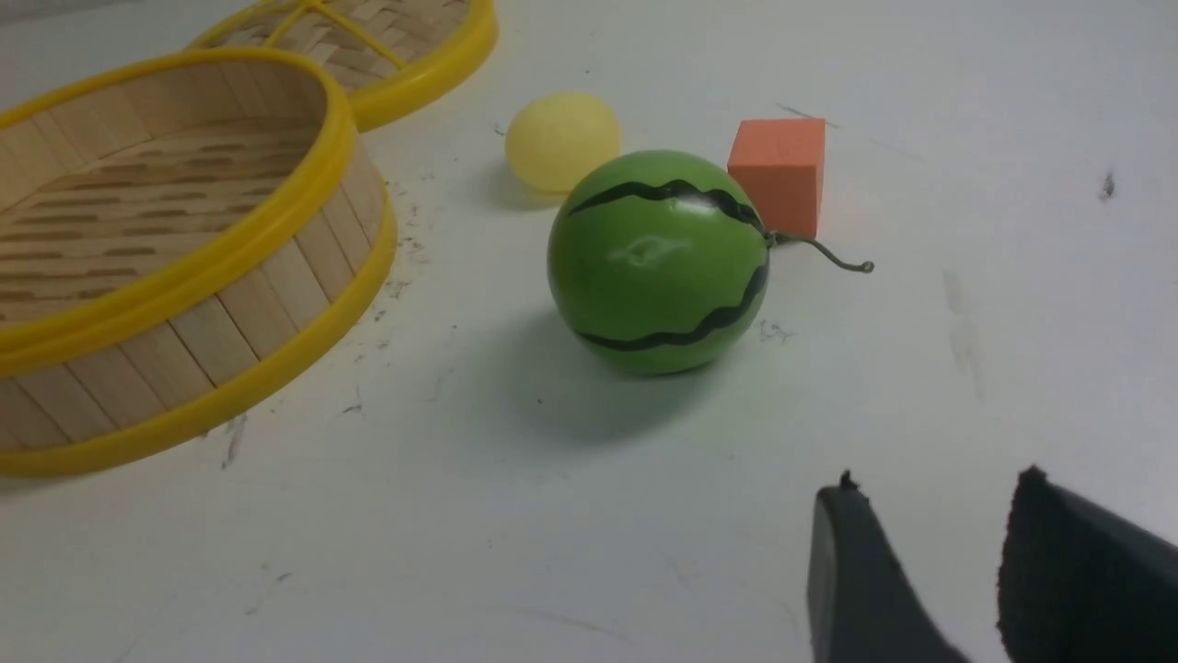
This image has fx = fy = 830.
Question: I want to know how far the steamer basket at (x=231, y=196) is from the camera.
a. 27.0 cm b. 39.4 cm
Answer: b. 39.4 cm

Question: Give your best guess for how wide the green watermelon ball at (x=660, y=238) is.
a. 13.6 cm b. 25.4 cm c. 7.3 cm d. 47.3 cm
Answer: c. 7.3 cm

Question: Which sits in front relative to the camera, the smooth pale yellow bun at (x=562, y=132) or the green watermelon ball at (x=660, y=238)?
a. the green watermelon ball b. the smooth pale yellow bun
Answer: a. the green watermelon ball

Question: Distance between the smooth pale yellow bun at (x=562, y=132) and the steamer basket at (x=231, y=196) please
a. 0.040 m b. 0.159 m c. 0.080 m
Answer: b. 0.159 m

